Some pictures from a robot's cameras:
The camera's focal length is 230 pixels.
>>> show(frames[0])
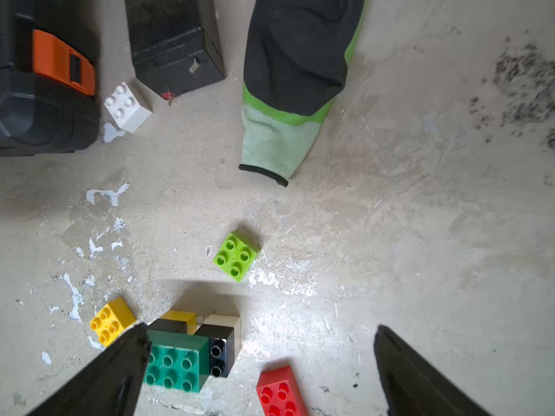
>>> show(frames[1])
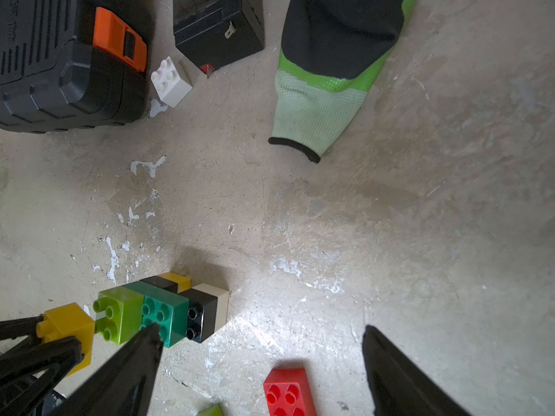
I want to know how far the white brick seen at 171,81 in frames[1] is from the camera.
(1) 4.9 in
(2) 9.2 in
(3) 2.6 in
(2)

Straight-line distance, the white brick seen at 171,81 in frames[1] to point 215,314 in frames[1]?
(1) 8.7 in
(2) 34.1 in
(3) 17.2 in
(1)

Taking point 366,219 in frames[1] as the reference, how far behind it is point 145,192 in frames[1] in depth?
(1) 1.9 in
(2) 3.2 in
(2)

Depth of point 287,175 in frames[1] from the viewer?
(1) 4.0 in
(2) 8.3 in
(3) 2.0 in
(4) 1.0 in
(2)

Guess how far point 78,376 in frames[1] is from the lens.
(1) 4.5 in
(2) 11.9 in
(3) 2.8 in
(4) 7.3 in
(2)

